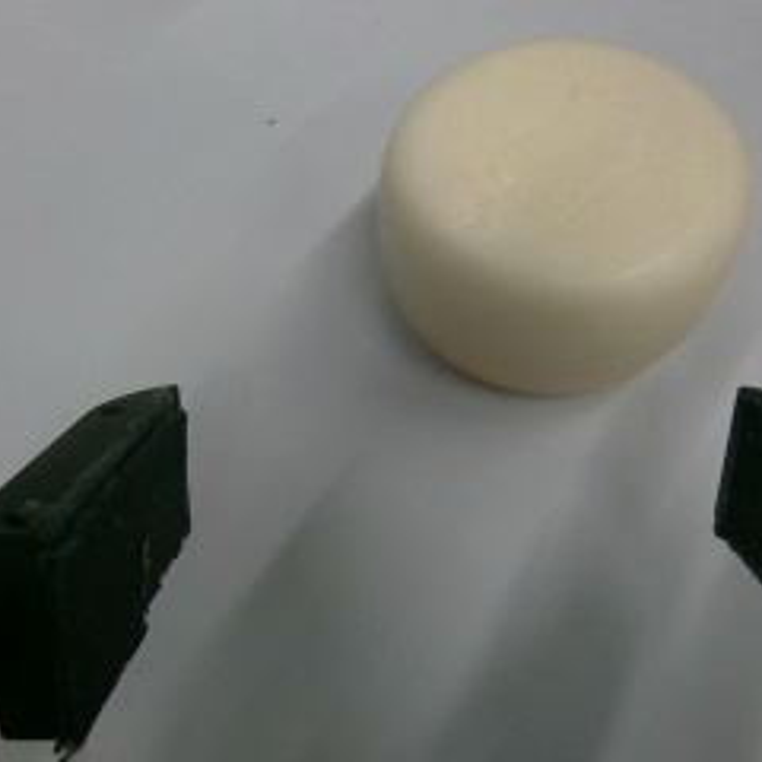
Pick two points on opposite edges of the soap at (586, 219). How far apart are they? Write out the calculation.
True size: about 6.1 cm
Edge pixels: (379, 219), (744, 219)
Size in pixels = 744 - 379 = 365 px
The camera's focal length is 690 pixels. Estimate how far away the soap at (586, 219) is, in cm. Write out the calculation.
Distance = focal length * true size / size in pixels = 690 * 6.1 / 365 = 11.5 cm
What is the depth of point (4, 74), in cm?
18.3
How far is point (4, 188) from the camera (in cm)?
16.6
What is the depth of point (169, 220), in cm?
16.2
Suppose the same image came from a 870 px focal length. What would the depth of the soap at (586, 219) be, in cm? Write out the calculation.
Distance = focal length * true size / size in pixels = 870 * 6.1 / 365 = 14.5 cm
